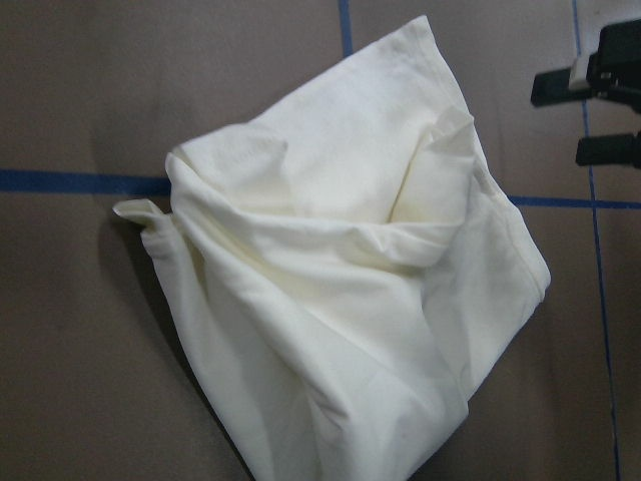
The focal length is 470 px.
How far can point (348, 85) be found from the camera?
0.332 metres

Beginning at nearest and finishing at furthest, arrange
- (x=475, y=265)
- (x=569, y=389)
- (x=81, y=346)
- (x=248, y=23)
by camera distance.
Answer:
(x=81, y=346), (x=248, y=23), (x=475, y=265), (x=569, y=389)

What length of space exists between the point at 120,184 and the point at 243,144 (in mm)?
66

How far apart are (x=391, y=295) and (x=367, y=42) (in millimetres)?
195

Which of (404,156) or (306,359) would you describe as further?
(404,156)

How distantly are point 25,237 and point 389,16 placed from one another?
1.009 ft

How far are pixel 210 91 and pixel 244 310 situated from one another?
0.429 feet

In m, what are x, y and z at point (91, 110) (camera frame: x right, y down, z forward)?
(-0.115, -0.066, 0.233)

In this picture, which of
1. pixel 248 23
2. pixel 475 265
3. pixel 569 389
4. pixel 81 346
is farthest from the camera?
pixel 569 389

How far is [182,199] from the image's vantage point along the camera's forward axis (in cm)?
22.0

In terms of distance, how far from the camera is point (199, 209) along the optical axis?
0.224 m

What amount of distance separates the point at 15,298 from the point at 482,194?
1.159 feet

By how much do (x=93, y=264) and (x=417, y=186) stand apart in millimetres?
228

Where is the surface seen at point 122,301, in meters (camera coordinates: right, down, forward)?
(-0.100, 0.029, 0.235)

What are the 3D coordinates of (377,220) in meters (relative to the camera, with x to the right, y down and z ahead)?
(0.040, -0.016, 0.335)

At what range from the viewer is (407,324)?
31.3 centimetres

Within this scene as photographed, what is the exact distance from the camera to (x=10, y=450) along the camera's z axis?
0.201m

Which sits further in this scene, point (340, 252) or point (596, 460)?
point (596, 460)

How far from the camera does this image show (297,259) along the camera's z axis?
0.859 ft

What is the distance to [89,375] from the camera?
222 millimetres

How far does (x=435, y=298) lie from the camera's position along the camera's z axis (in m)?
0.373

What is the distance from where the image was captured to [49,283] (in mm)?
216

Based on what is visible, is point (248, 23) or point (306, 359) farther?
point (248, 23)
